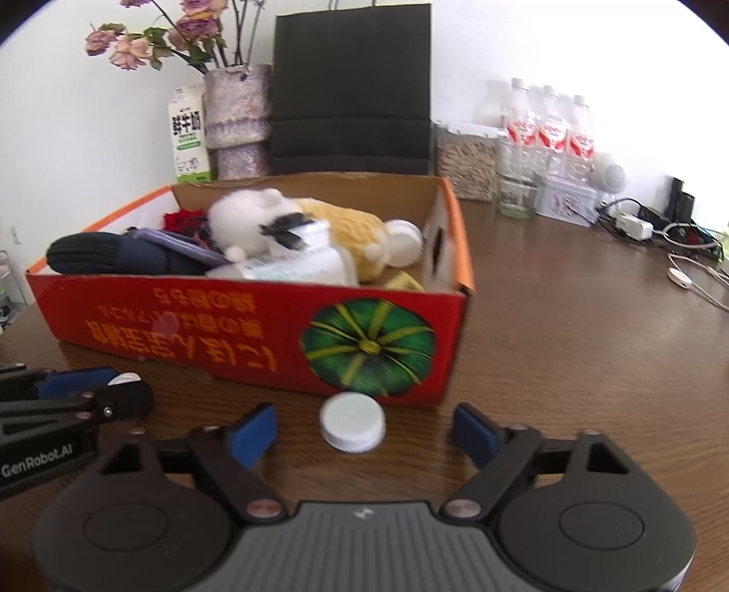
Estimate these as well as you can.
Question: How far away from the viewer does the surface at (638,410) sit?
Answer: About 6.2 inches

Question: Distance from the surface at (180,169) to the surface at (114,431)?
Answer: About 22.6 inches

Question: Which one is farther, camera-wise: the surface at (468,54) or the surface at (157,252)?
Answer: The surface at (468,54)

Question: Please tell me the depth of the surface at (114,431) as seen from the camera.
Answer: About 5.7 inches

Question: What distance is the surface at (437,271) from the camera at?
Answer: About 8.0 inches

